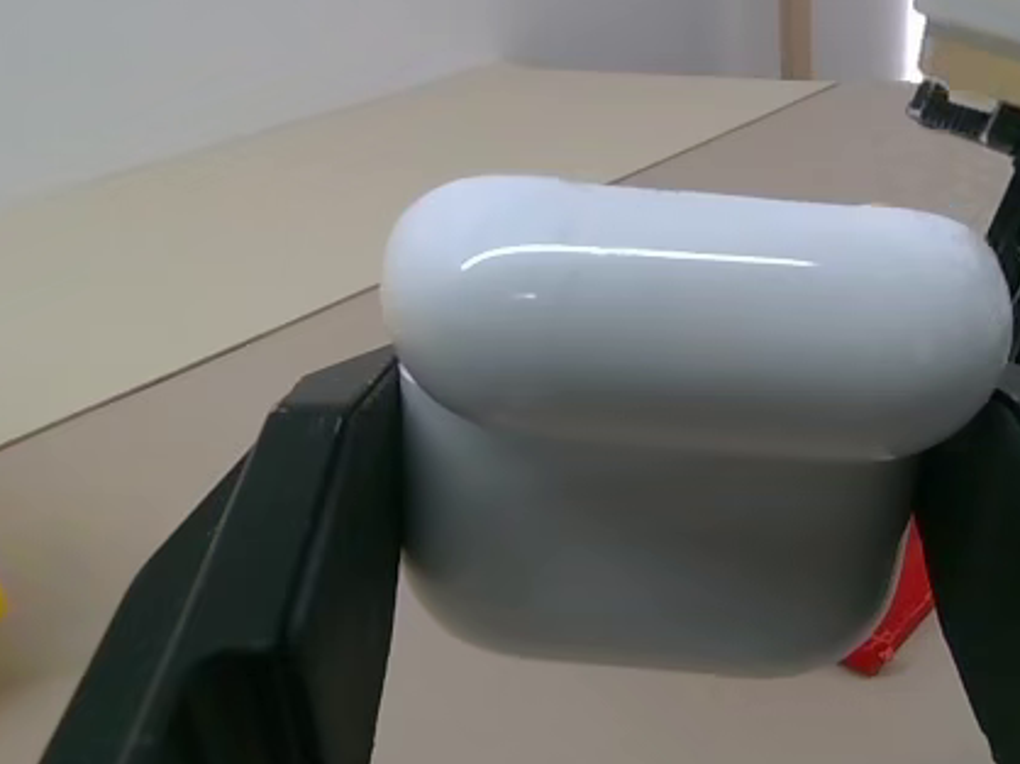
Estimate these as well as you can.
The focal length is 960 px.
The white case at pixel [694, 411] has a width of 1.8in.
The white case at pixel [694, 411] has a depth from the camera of 3.0in.
